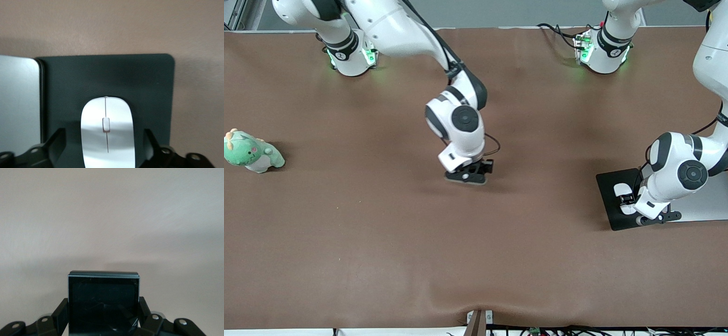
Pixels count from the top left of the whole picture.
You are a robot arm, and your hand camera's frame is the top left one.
Looking through the camera, the white mouse at [106, 132] is about 149 mm away.
The image puts pixel [213, 77] at a depth of 151 mm.
Pixel [160, 42] lies at roughly 146 mm from the camera.
Looking through the camera, pixel [52, 65] is about 153 mm away.
The Euclidean distance from the white mouse at [106, 132] to pixel [154, 127] measures 58 mm.
The distance from the camera to pixel [66, 30] is 147 mm.
The depth at pixel [154, 127] is 163 mm.
